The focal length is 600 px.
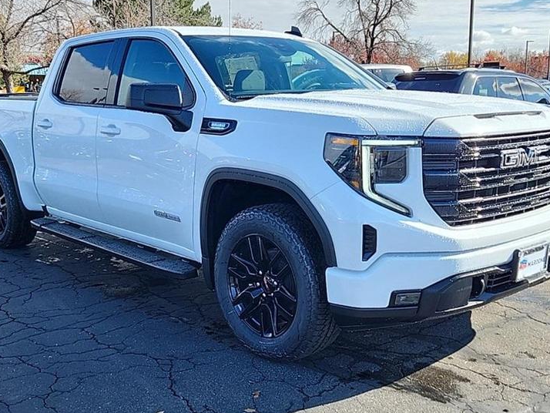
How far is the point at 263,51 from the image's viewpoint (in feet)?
14.9

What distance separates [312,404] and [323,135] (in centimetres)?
144

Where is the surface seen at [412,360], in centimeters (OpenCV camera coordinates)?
(84, 95, 372)

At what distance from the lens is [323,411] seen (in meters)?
3.16

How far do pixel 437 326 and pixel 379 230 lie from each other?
5.08 feet

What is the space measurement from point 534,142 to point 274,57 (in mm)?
1990

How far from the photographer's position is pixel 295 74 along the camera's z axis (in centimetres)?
450

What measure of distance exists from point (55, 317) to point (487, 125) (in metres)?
3.32

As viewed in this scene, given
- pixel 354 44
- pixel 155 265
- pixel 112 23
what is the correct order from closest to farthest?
pixel 155 265 → pixel 112 23 → pixel 354 44

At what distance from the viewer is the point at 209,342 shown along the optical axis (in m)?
4.01

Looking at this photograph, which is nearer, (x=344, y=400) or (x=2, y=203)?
(x=344, y=400)

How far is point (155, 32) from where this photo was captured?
4.44m

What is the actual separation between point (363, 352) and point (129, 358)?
1491mm

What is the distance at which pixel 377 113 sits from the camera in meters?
3.19

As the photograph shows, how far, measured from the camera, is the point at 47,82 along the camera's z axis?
218 inches

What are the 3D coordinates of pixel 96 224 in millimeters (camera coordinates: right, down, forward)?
(-1514, 153, 5032)

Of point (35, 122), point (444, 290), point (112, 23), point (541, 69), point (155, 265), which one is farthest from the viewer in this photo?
point (541, 69)

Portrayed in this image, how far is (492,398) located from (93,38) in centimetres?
413

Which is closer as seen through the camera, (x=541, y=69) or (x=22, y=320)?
(x=22, y=320)

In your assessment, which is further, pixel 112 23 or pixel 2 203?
pixel 112 23

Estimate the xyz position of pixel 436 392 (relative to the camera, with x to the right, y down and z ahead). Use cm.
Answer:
(89, 102, 334)

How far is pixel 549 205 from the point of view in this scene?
379cm

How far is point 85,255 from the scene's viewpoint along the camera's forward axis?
6.17 metres
